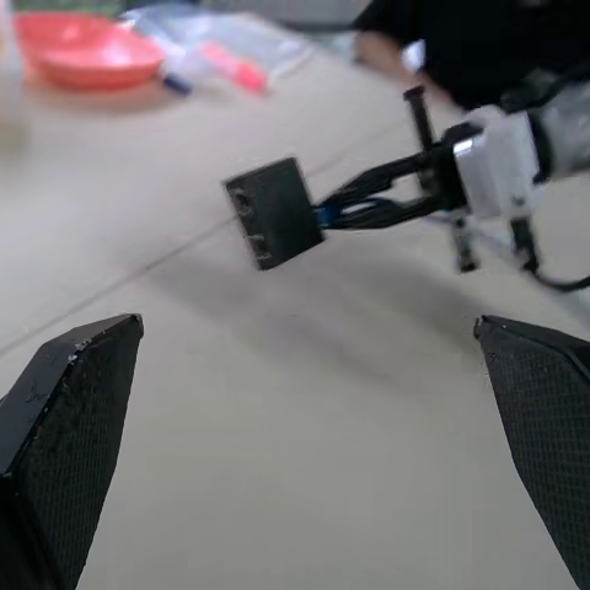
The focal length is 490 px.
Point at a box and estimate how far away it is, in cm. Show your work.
Pixel: (274, 212)
Endpoints: (258, 168), (293, 256)
Span in pixels = √((293 - 258)² + (256 - 168)²) = 95 px
Actual span ≈ 5.7 cm
Distance from the camera = focal length × actual span / span in pixels = 490 × 5.7 / 95 = 29.4 cm
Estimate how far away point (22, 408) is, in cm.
6.2
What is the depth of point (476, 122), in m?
0.276
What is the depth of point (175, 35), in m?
0.569
